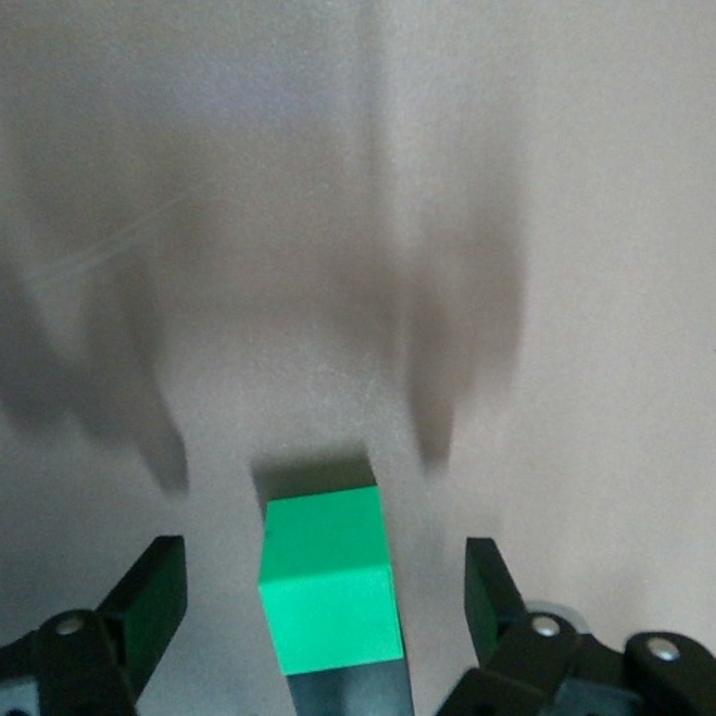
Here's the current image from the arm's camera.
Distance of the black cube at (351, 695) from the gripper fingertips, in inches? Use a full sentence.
The distance separating the black cube at (351, 695) from the fingertips is 1.2 inches.
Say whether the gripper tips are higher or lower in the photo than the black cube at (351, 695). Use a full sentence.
The gripper tips are higher in the photo.
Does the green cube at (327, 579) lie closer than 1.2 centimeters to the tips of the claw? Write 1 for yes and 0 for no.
0
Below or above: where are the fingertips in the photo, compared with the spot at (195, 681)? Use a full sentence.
In the photo, the fingertips are above the spot at (195, 681).
